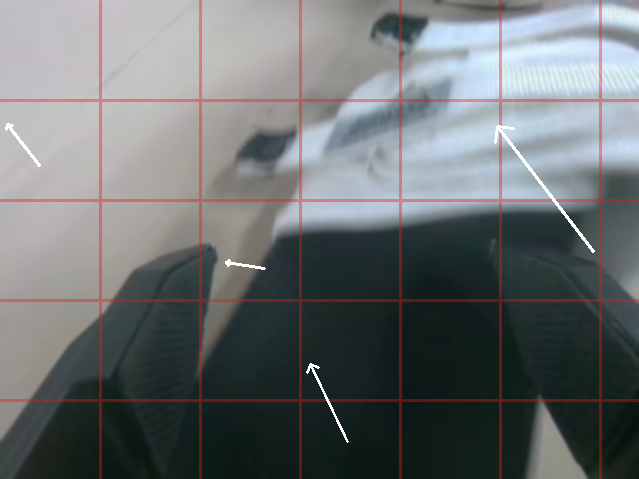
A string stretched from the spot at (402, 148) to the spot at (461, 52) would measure 46 millimeters.
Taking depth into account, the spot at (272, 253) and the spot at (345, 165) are 37 millimeters apart.
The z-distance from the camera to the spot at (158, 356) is 65 millimeters.
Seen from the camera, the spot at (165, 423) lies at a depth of 65 millimeters.
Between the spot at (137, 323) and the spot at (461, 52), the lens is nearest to the spot at (137, 323).
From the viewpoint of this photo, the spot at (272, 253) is 128 millimeters away.
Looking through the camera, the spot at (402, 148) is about 116 millimeters away.
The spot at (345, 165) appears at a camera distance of 123 millimeters.
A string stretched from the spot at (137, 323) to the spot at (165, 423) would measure 18 millimeters.
